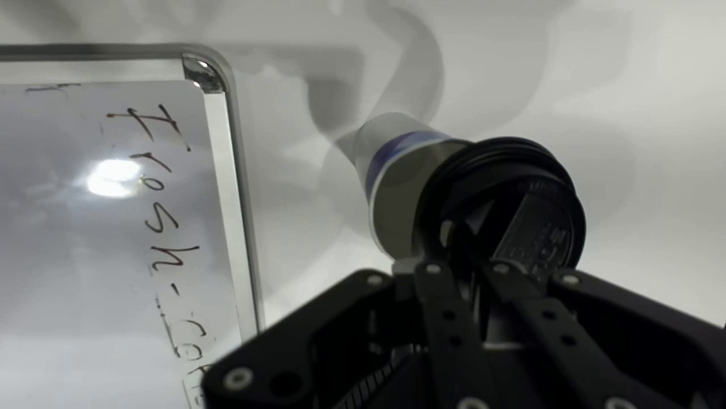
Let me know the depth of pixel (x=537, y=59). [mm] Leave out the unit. 274
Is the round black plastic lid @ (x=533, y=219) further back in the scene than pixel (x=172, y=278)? Nope.
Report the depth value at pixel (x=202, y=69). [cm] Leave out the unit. 22.4
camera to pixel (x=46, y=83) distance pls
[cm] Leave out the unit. 21.1
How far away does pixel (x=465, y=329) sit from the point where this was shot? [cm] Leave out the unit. 9.3
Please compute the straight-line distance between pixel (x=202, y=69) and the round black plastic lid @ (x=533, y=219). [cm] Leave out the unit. 18.3
